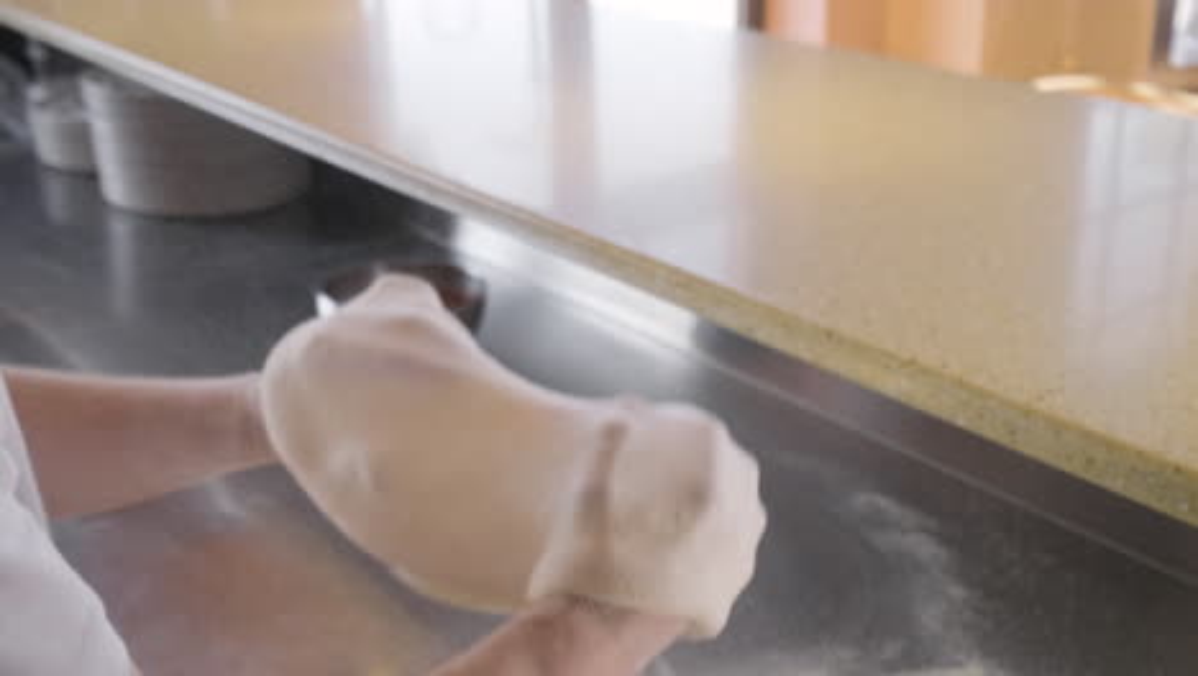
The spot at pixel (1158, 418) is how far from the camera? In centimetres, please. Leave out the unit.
124.3
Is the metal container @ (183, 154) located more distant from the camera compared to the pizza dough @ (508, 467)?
yes
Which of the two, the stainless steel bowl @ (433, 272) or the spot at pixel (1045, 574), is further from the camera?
stainless steel bowl @ (433, 272)
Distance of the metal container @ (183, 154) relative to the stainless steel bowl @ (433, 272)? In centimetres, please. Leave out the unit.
43.3
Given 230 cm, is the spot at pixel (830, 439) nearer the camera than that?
yes
